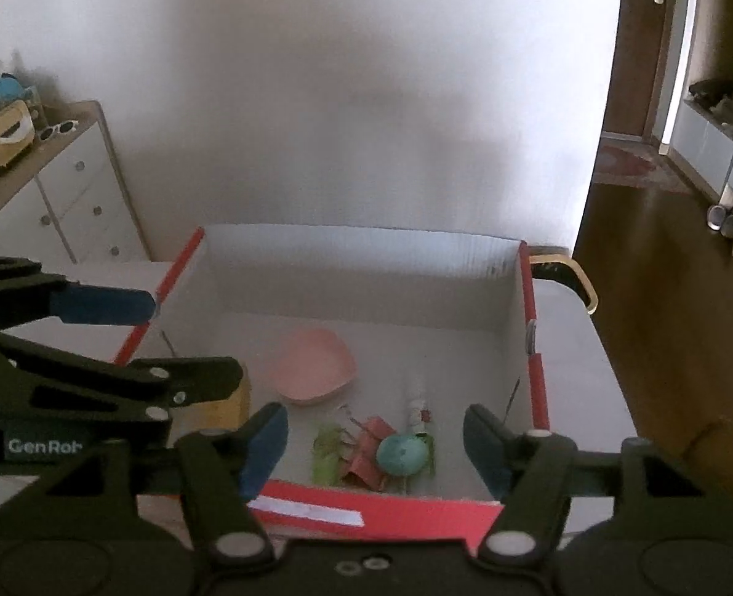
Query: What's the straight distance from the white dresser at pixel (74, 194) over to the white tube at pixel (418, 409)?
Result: Around 100.0 cm.
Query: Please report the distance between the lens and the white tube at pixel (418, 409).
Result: Around 34.4 cm.
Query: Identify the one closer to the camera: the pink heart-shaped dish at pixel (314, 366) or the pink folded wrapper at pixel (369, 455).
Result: The pink folded wrapper.
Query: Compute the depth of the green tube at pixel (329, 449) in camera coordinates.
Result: Around 32.9 cm.
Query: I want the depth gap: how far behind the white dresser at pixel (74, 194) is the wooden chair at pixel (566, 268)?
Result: Around 27.9 cm.
